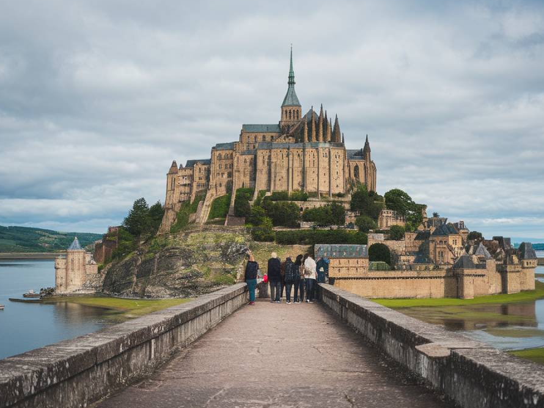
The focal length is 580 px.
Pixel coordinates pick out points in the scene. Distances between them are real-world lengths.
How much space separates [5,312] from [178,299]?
69.5 feet

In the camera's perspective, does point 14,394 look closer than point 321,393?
Yes

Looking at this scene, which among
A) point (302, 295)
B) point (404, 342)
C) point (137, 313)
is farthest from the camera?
point (137, 313)

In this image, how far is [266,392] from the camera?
22.2 ft

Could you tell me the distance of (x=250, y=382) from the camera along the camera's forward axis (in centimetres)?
735

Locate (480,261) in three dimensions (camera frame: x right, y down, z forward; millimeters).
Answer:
(28280, 7855, 78289)

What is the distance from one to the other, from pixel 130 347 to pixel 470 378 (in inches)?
163

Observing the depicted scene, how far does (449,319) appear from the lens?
52.6m

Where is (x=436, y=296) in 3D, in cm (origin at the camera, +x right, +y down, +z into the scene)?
(2147, 1210, 7546)

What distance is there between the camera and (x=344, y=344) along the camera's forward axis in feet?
34.7

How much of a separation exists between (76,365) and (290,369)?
3341 millimetres

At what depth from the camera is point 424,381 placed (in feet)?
22.7

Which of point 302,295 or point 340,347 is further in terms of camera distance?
point 302,295

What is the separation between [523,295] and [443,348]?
7571 cm

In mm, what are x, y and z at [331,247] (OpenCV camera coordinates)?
(8021, 5905, 78226)

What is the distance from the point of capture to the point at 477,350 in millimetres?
6036

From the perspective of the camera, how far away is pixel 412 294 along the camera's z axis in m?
75.3

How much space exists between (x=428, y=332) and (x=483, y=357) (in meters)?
2.16

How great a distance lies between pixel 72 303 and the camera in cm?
8054

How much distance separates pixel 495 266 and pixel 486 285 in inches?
156

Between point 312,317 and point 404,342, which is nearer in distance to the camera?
point 404,342

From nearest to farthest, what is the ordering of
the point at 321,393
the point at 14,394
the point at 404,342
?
the point at 14,394 → the point at 321,393 → the point at 404,342

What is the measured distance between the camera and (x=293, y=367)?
8276 millimetres
